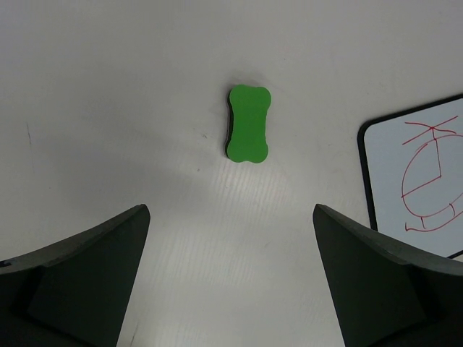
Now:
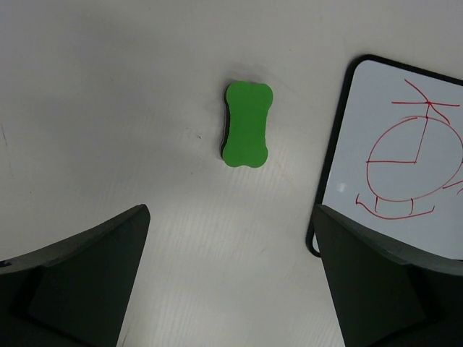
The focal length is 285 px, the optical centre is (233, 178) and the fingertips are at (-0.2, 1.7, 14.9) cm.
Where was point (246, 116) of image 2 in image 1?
[247, 116]
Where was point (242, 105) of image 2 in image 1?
[244, 106]
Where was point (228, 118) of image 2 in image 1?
[231, 118]
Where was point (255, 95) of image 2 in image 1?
[254, 95]
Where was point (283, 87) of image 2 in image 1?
[280, 92]
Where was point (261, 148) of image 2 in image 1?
[262, 145]
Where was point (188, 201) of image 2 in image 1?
[195, 197]
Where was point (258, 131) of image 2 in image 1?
[259, 129]
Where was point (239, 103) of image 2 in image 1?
[240, 103]
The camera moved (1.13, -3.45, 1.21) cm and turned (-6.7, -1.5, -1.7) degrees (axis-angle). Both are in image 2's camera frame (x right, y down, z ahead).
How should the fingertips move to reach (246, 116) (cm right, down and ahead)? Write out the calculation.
Same point in image 1: (247, 116)
Lens distortion: small
Without the rotation = (247, 116) rotated by (6.7, 1.5, 1.7) degrees = (257, 80)
Disparity in y = 80 - 116 = -36 px
Pixels from centre = 80 - 178 = -98 px
Depth = (focal length * move down - pixels from centre * move ahead) / disparity = (285 * (-3.45) - (-98) * 1.21) / (-36) = (-983.25 - (-118.58)) / (-36) = -864.67 / (-36) = 24.0 cm
Right of the camera = (x - centre x) * depth / focal length = (246 - 233) * 24.0 / 285 = 1.1 cm
Down from the camera = (y - centre y) * depth / focal length = (116 - 178) * 24.0 / 285 = -5.2 cm
From the fingertips = (right, down, depth) - fingertips = (1.1, -5.2, 24.0) - (-0.2, 1.7, 14.9) = (1.3, -6.9, 9.1) cm
Is that point where the fingertips would close? no
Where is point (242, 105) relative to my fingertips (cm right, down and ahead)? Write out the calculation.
Same point in image 1: (244, 106)
Lens distortion: small
Without the rotation = (244, 106) rotated by (6.7, 1.5, 1.7) degrees = (255, 70)
Disparity in y = 70 - 105 = -35 px
Pixels from centre = 70 - 178 = -108 px
Depth = (focal length * move down - pixels from centre * move ahead) / disparity = (285 * (-3.45) - (-108) * 1.21) / (-35) = (-983.25 - (-130.68)) / (-35) = -852.57 / (-35) = 24.4 cm
Right of the camera = (x - centre x) * depth / focal length = (242 - 233) * 24.4 / 285 = 0.8 cm
Down from the camera = (y - centre y) * depth / focal length = (105 - 178) * 24.4 / 285 = -6.2 cm
From the fingertips = (right, down, depth) - fingertips = (0.8, -6.2, 24.4) - (-0.2, 1.7, 14.9) = (1.0, -7.9, 9.5) cm
Is that point where the fingertips would close? no
